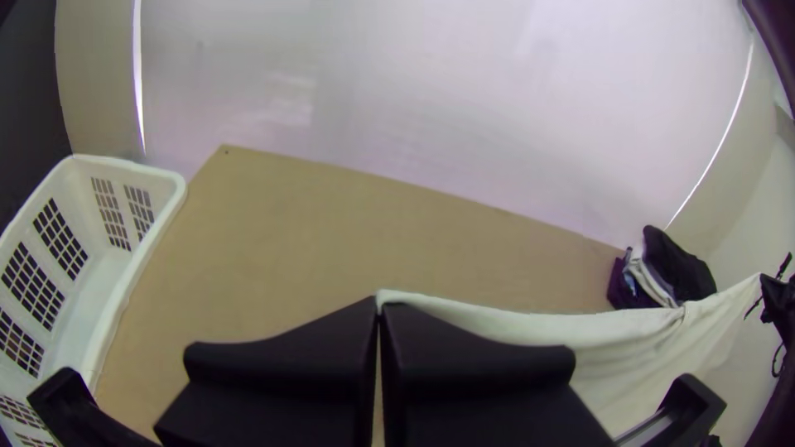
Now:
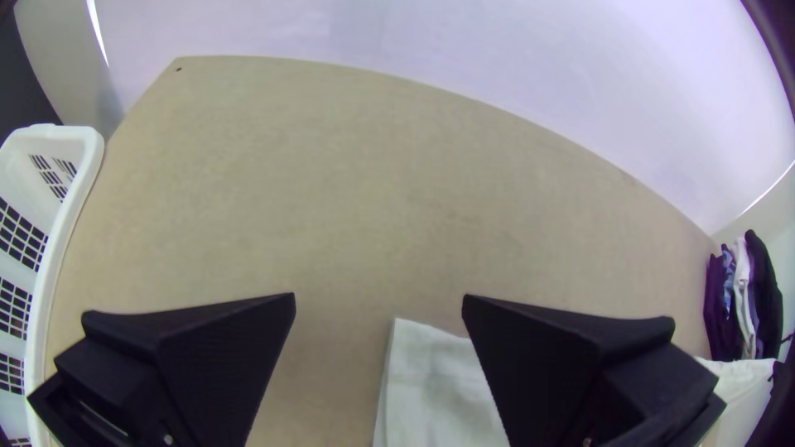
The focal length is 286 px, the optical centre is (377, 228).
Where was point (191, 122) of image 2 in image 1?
[245, 183]
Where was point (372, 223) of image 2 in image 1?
[335, 230]
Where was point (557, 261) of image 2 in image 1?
[432, 250]
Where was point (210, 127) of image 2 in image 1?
[257, 187]
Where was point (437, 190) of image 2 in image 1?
[365, 219]
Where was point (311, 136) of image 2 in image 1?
[308, 196]
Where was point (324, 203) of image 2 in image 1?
[315, 222]
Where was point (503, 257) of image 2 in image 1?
[398, 245]
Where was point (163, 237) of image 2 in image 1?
[238, 230]
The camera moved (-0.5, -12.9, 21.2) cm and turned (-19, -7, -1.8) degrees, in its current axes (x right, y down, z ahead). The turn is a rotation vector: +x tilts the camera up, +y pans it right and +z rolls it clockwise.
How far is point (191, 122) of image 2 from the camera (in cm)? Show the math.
Same point in image 1: (245, 183)
Lens distortion: too large to triangulate
Depth ≈ 18.8 cm
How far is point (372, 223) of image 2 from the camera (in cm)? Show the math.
Same point in image 1: (335, 230)
Lens distortion: small
Corrected for the turn = (335, 230) rotated by (19, 7, 1.8) degrees = (371, 131)
Parallax in y = 131 - 223 = -92 px
Pixels from centre = 131 - 228 = -97 px
Depth = (focal length · move down - pixels from centre · move ahead) / parallax = (286 · (-12.9) - (-97) · 21.2) / (-92) = (-3689.4 - (-2056.4)) / (-92) = -1633 / (-92) = 17.8 cm
